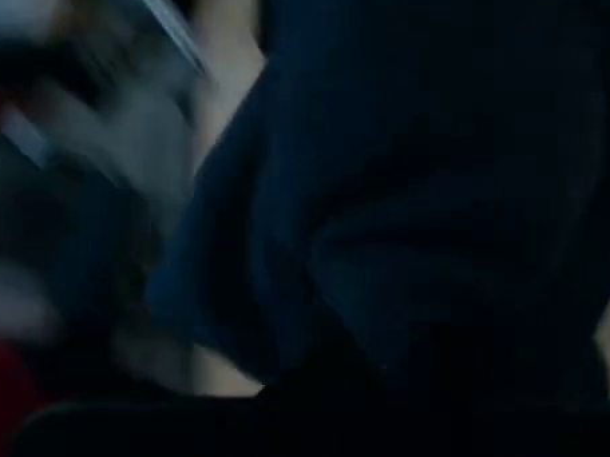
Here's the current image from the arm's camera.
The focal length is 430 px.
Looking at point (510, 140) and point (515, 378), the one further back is point (510, 140).
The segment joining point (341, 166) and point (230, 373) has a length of 242 mm.
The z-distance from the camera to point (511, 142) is 104 mm.
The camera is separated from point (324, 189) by 110 mm.
